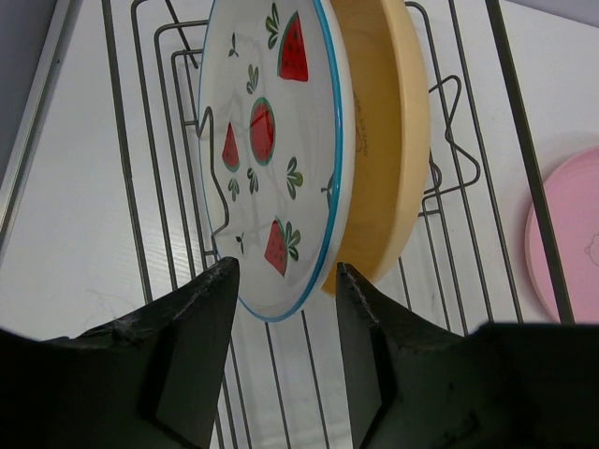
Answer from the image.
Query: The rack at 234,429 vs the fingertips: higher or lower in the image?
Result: Lower
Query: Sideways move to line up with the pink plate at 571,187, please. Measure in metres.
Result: 0.269 metres to the right
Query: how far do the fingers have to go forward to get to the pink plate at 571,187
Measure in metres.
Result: 0.175 metres
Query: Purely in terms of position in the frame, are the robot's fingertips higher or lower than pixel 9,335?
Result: Higher
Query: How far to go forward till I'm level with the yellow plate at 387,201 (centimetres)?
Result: 2.7 centimetres
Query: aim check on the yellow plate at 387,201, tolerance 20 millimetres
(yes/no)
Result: No
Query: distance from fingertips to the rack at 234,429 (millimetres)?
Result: 223 millimetres
